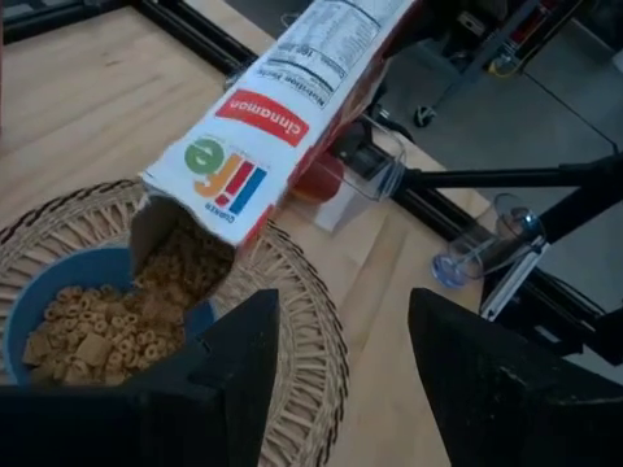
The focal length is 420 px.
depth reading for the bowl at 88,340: 0.342 m
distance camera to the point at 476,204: 0.786 m
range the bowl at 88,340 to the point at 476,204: 0.679 m
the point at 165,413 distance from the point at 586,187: 0.638 m
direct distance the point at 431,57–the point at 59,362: 3.334 m
